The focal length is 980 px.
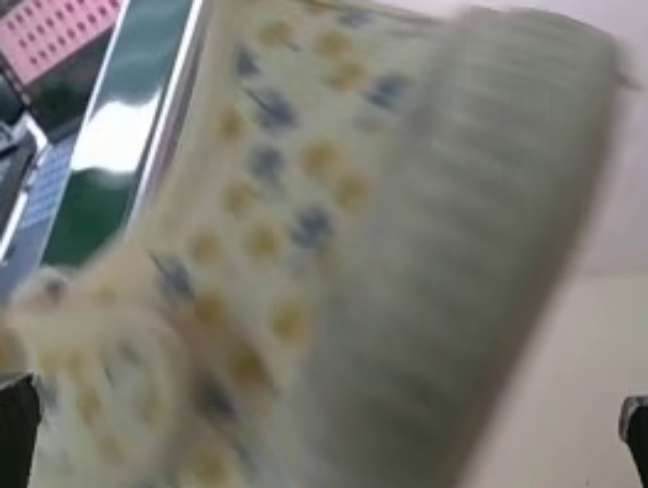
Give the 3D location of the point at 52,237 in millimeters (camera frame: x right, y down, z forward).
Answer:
(-139, -3, 497)

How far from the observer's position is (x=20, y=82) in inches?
38.84

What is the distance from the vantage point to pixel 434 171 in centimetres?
12.8

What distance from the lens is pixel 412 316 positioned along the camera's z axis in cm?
12.6

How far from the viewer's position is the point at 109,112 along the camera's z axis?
1.706ft

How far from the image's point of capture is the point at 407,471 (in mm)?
127

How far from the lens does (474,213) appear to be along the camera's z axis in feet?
0.411

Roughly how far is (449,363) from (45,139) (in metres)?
0.933

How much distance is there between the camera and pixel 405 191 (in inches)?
5.08

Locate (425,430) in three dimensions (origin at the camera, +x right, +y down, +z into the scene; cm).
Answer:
(1.3, 2.4, 12.6)

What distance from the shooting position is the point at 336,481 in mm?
129

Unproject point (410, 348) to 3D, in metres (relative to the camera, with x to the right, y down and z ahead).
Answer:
(0.011, 0.014, 0.125)

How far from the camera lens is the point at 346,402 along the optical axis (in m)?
0.128

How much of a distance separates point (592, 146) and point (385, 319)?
34 mm
